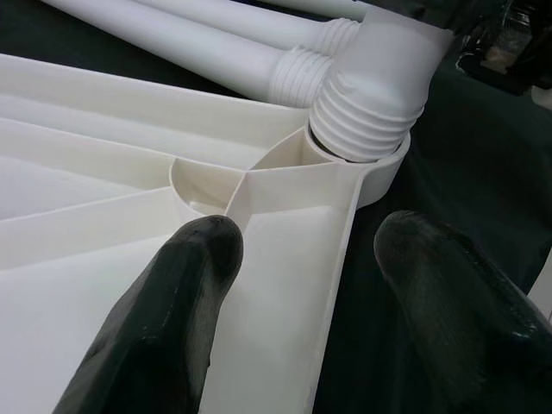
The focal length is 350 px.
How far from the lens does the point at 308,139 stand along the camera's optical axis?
0.673 feet

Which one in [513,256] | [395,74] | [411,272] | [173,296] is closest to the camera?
[173,296]

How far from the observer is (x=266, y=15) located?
12.53 inches

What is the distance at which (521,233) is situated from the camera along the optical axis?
0.741 ft

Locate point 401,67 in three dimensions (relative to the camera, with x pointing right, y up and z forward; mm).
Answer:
(55, 63, 159)

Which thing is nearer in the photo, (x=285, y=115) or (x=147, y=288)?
(x=147, y=288)

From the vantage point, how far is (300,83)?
0.244 meters

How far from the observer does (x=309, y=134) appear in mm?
206

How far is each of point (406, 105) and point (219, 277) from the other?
132mm

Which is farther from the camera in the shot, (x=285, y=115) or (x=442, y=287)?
(x=285, y=115)

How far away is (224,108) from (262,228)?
0.088 metres

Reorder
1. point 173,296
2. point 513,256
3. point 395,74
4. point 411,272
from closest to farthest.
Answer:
point 173,296 < point 411,272 < point 395,74 < point 513,256

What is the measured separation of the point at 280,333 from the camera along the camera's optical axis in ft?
0.506

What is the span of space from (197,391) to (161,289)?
2.1cm

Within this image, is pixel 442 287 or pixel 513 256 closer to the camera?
pixel 442 287

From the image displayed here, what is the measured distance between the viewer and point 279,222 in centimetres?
20.0

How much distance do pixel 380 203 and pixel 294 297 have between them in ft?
0.320

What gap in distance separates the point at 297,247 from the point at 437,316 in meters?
0.121

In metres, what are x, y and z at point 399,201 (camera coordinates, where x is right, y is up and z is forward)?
(0.079, 0.003, 0.235)

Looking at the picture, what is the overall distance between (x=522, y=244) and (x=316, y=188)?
0.139 m

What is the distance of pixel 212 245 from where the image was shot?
0.081 metres

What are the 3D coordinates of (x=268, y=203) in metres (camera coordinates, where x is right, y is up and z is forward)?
(-0.007, 0.001, 0.200)

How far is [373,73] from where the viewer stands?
6.50 inches
